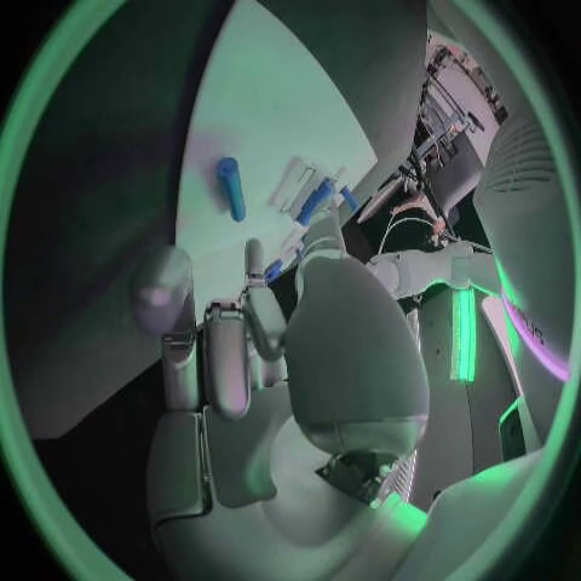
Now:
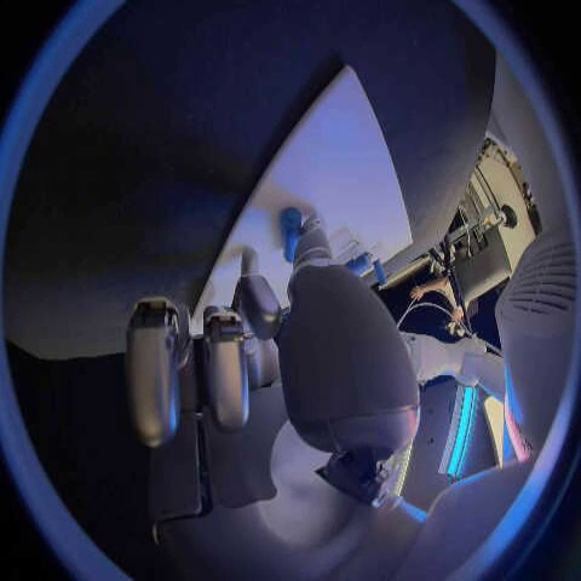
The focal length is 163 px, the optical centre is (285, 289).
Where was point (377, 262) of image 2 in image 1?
[344, 189]
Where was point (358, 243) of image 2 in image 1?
[316, 170]
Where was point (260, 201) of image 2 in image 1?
[196, 161]
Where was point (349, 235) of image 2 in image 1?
[302, 164]
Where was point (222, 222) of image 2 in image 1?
[165, 200]
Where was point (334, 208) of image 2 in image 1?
[278, 142]
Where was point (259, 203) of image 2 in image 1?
[195, 164]
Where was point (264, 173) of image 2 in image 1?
[190, 131]
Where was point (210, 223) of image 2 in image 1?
[154, 206]
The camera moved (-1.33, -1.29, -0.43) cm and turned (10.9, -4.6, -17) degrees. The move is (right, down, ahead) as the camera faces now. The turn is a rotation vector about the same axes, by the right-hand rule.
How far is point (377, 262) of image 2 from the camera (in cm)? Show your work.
Same point in image 1: (344, 189)
Lens distortion: too large to triangulate
Depth: about 27.9 cm
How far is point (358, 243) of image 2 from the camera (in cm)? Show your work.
Same point in image 1: (316, 170)
Lens distortion: too large to triangulate
Depth: about 16.8 cm
